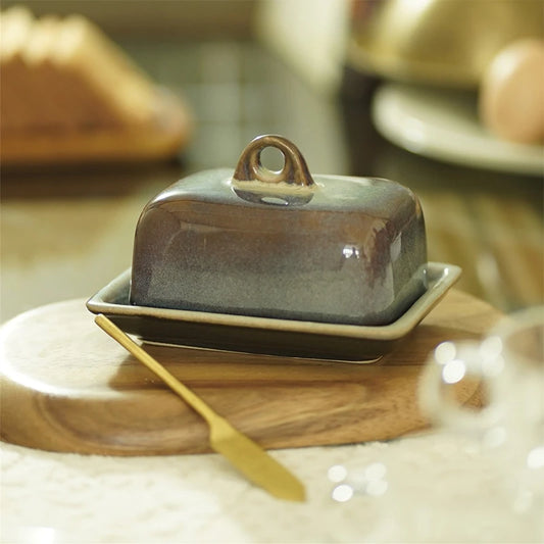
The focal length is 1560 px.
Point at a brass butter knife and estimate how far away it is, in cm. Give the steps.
Pixel: (219, 429)
Edges: (97, 316), (303, 500)
Span in the image = √((303 - 97)² + (500 - 316)²) = 276 px
Real span ≈ 11.8 cm
Depth = focal length · real span / span in the image = 1560 · 11.8 / 276 = 66.7 cm
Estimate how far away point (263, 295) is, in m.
0.709
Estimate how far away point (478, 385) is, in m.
0.719
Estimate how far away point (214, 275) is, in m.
0.716
